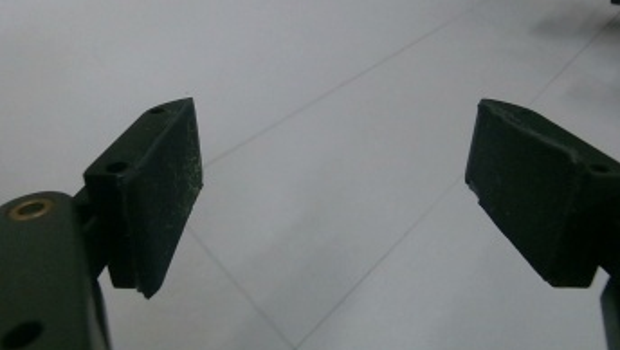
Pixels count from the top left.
Say how far the surface at (33, 201) is from the surface at (568, 11). [millimetres] Just the number.
=> 452
how far apart the surface at (269, 320) and the surface at (260, 294)
[millimetres] Just the number.
=> 11
Tell me how much more distant the surface at (536, 24) is than the surface at (76, 183). [millimetres] Just the number.
=> 163
Give me the depth of the surface at (260, 294). [millimetres] Just the number.
=> 160
Say how far the surface at (577, 291) is from the surface at (536, 24). [millimetres] Just the number.
=> 258
is the surface at (269, 320) further away than 96 mm from cam
Reply YES or NO.
=> YES
